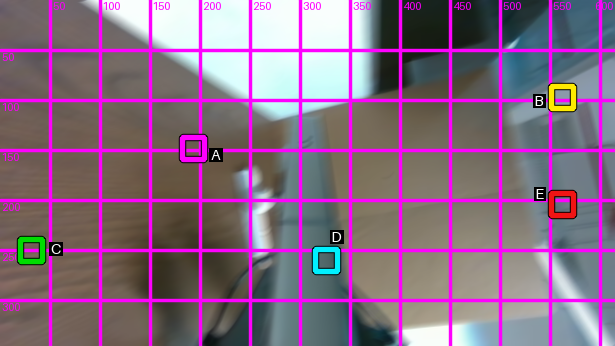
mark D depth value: 7.7 centimeters
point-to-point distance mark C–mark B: 312.2 centimeters
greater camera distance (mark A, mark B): mark B
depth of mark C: 27.4 centimeters
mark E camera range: 299.7 centimeters
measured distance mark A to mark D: 55.2 centimeters
